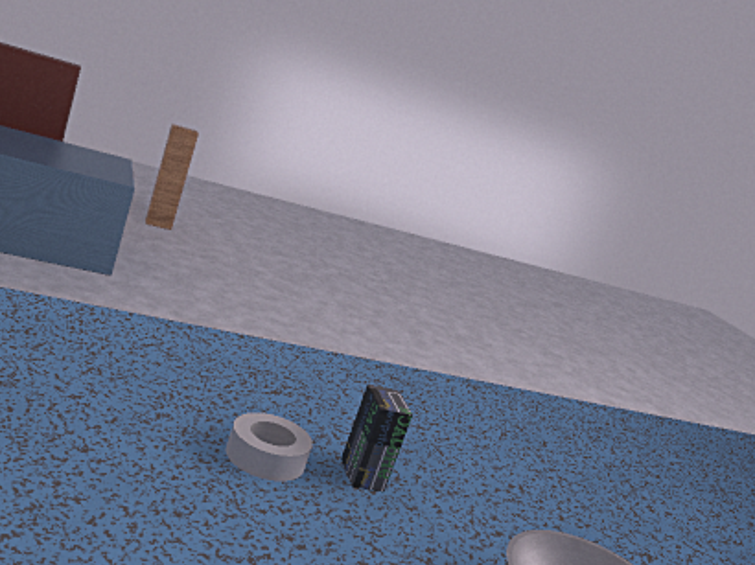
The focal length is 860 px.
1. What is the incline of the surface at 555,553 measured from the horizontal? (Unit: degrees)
50°
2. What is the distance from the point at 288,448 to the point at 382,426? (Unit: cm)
6.4 cm
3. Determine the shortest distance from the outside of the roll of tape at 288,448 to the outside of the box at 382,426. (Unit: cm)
3.1 cm
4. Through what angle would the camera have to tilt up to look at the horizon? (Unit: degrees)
15°
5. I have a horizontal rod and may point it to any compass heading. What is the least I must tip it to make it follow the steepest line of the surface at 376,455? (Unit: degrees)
90°
